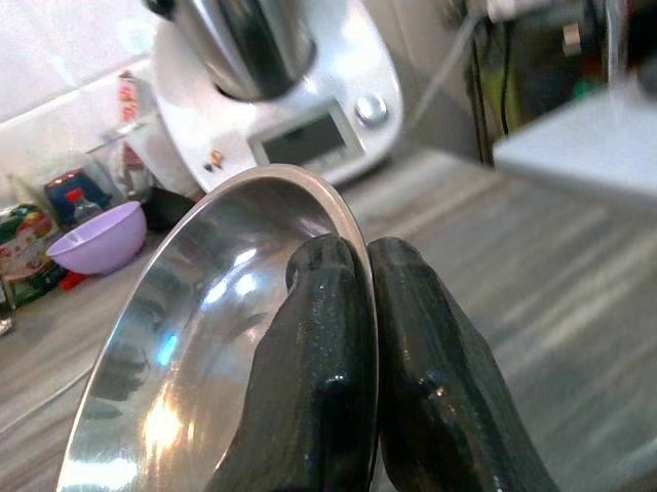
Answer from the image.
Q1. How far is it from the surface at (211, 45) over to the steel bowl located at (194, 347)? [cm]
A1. Measured in 3D, the distance from the surface at (211, 45) to the steel bowl located at (194, 347) is 40.5 centimetres.

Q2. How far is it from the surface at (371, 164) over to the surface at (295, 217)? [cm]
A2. Measured in 3D, the distance from the surface at (371, 164) to the surface at (295, 217) is 32.0 centimetres.

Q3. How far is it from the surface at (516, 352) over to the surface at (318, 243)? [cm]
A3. Measured in 3D, the distance from the surface at (516, 352) to the surface at (318, 243) is 15.0 centimetres.

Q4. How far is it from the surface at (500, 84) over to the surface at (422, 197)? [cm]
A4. Measured in 3D, the distance from the surface at (500, 84) to the surface at (422, 197) is 42.6 centimetres.

